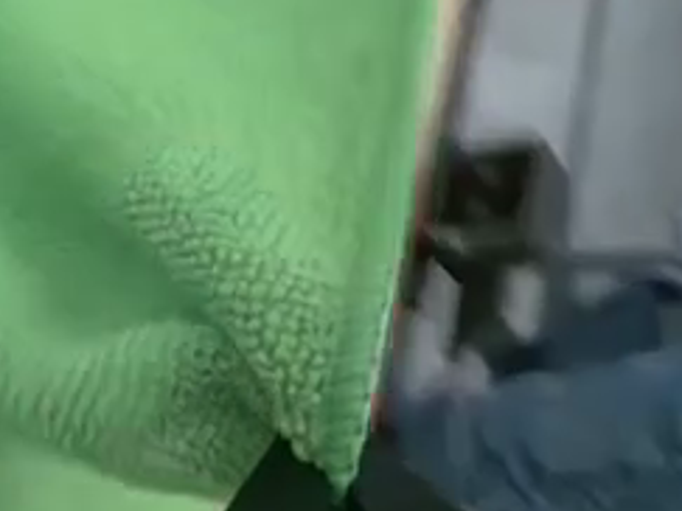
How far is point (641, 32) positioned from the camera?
312.1cm

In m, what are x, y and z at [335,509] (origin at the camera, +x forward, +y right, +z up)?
(0.086, -0.001, -0.024)

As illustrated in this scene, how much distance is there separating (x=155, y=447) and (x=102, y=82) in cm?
6.1

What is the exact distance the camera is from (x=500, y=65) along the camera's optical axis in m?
2.355

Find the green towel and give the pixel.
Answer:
(253, 383)

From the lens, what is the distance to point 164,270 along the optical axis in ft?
0.437

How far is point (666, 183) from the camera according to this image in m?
3.118

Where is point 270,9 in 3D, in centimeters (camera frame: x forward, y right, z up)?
(16.0, -1.3, 4.2)

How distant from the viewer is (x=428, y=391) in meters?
0.352

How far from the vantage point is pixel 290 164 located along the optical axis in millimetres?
143

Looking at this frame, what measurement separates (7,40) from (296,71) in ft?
0.168

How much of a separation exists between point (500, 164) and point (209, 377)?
25.6 cm

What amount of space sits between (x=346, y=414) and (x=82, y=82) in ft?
0.245

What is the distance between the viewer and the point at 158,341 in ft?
0.415

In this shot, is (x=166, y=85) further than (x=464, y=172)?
No

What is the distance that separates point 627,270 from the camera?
1384 mm
